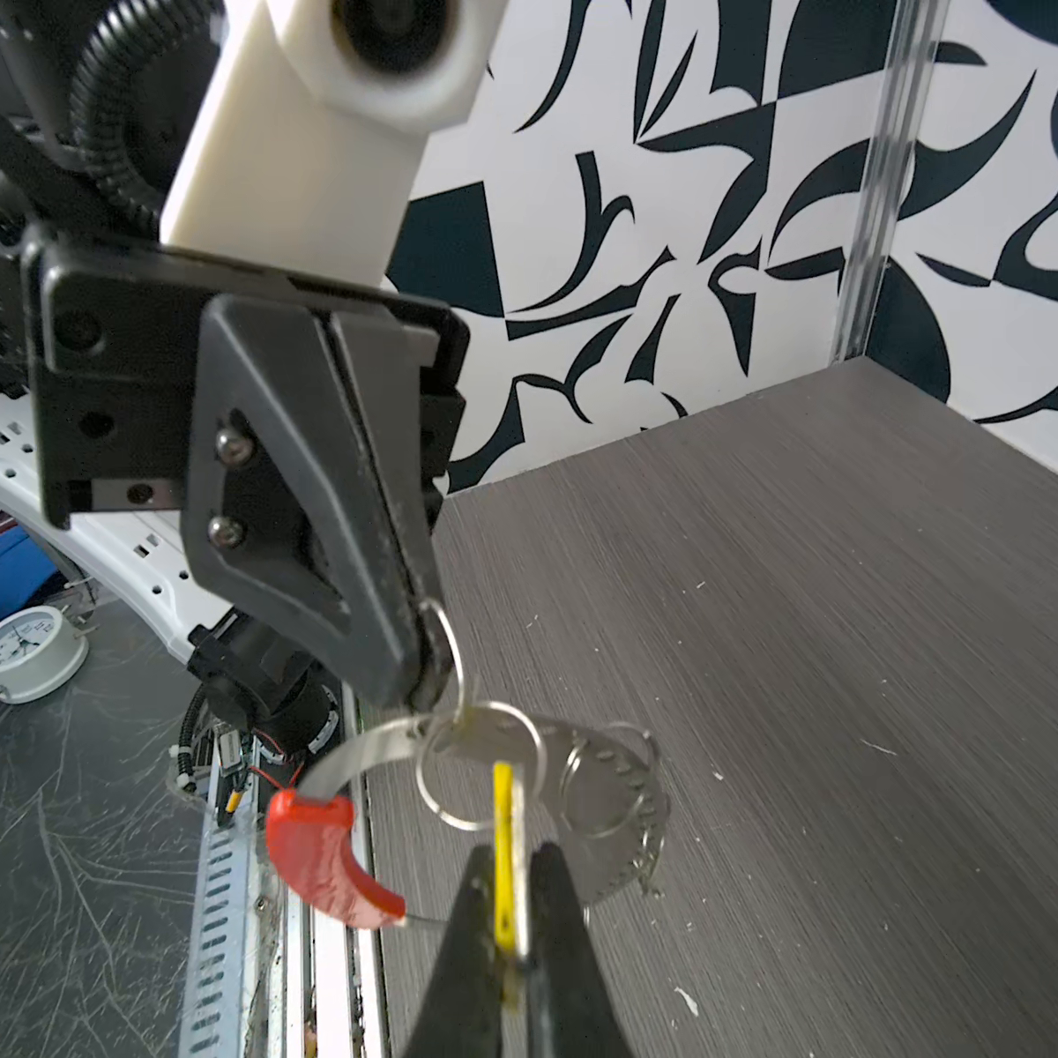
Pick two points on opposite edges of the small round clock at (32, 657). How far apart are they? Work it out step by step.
True span ≈ 9.1 cm
Opposite edges: (2, 619), (56, 687)
Span in pixels = √((56 - 2)² + (687 - 619)²) = 87 px
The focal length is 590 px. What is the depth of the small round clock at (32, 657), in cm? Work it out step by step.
Depth = focal length · true span / span in pixels = 590 · 9.1 / 87 = 61.7 cm
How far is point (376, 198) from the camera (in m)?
0.140
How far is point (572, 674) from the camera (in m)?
0.519
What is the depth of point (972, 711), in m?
0.437
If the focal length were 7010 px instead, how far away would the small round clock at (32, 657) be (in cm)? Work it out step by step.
Depth = focal length · true span / span in pixels = 7010 · 9.1 / 87 = 733.2 cm
